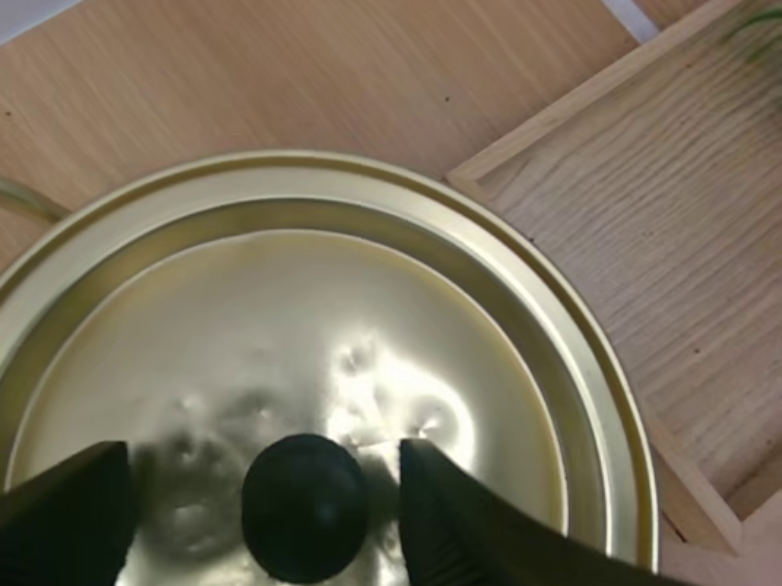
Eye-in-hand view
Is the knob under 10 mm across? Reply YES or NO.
NO

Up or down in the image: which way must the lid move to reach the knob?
down

